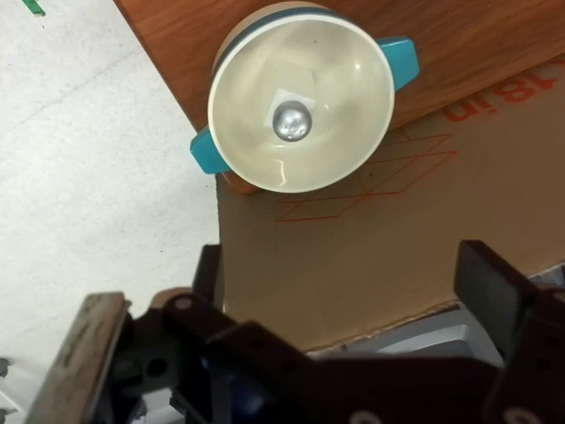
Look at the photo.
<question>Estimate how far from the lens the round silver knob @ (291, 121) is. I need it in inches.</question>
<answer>About 10.6 in from the camera.</answer>
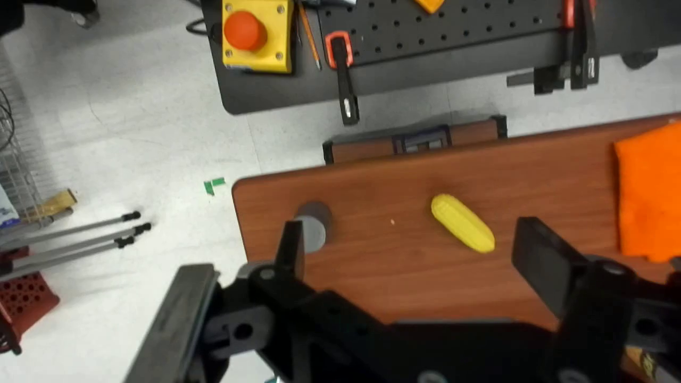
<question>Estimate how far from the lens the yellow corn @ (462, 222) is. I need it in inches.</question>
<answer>About 16.9 in from the camera.</answer>
